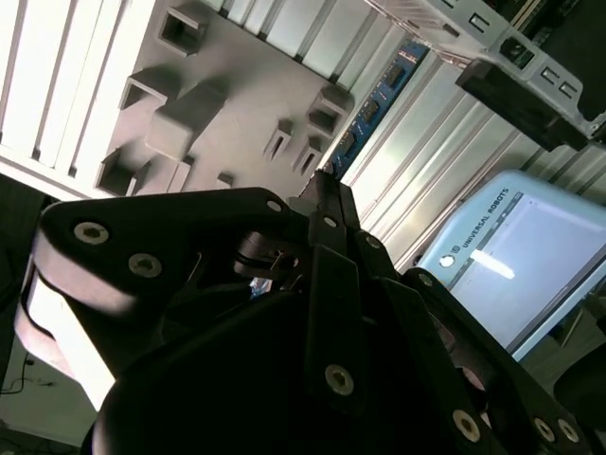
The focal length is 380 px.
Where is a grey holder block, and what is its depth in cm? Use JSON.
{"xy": [276, 146], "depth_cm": 38.7}
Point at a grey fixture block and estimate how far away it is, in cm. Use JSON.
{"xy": [177, 123], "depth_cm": 25.0}
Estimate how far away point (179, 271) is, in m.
0.08
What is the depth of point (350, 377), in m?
0.07
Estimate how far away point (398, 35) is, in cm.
35.2
